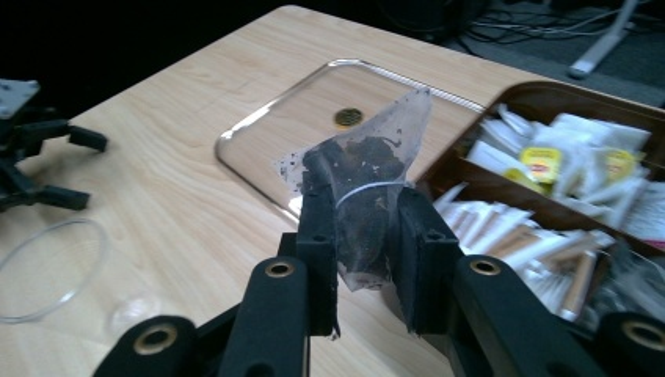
depth of the pyramid tea bag seen at (363, 184) - 10.1 centimeters
depth of the surface at (268, 346) - 5.1 centimeters
depth of the yellow sachet labels seen at (541, 162) - 27.8 centimeters
depth of the surface at (98, 113) - 49.0 centimeters
depth of the surface at (187, 311) - 28.0 centimeters
depth of the surface at (196, 71) - 53.4 centimeters
distance the pyramid tea bag seen at (363, 184) to the yellow sachet labels seen at (541, 162) - 24.2 centimeters
